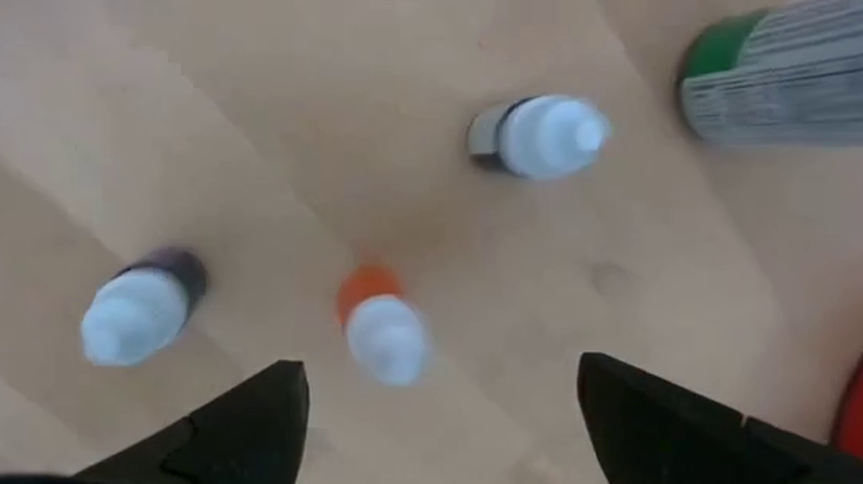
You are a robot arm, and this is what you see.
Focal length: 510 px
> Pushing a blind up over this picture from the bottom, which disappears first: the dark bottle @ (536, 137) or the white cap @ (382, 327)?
the white cap
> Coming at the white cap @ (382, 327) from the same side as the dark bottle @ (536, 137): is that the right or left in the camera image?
right
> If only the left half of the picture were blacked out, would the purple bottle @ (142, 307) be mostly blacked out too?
yes
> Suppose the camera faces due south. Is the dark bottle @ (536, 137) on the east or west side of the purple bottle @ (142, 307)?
west
